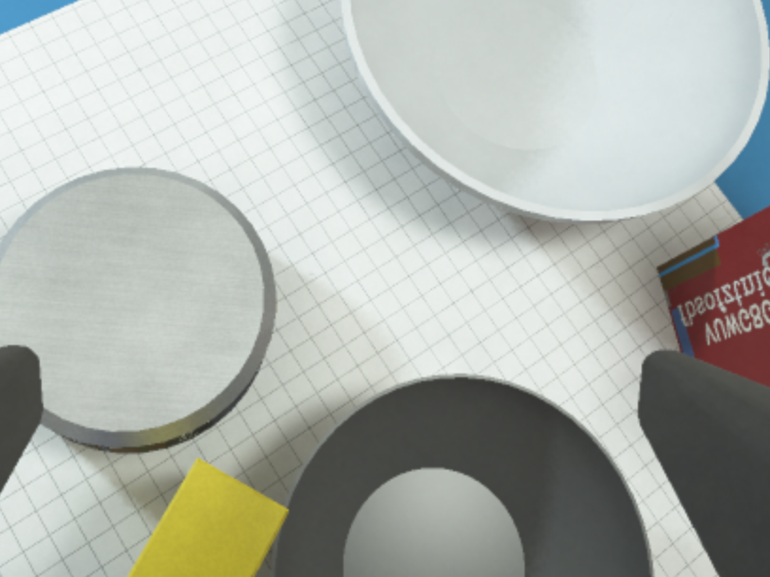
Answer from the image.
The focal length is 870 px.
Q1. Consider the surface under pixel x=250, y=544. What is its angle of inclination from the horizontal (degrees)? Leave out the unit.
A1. 0

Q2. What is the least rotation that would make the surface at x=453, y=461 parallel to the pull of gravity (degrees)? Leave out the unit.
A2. 47

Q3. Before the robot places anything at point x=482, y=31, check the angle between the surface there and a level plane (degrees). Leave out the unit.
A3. 0

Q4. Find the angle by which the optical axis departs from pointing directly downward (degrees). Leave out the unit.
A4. 18

